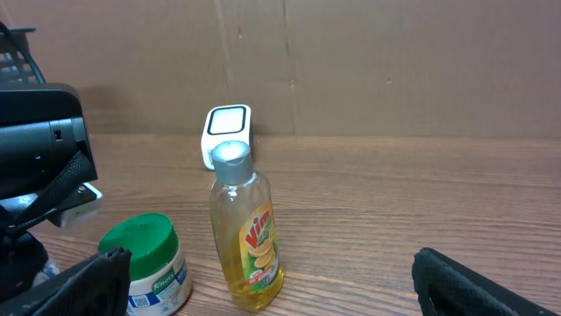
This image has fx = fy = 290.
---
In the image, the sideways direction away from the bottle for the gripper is right.
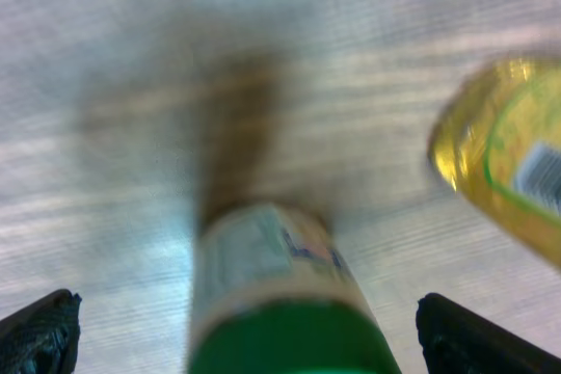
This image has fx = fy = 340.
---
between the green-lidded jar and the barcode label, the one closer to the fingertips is the green-lidded jar.
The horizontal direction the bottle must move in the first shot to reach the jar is left.
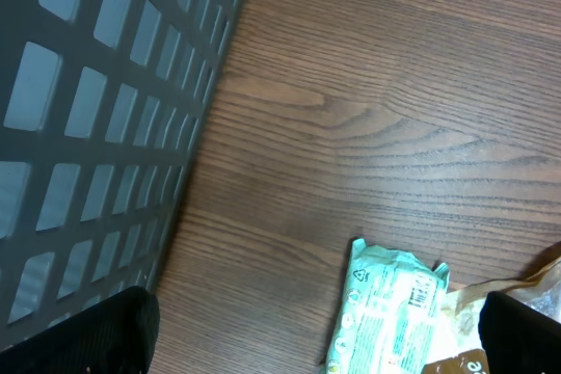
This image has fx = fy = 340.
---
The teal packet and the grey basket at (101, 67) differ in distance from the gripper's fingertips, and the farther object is the teal packet.
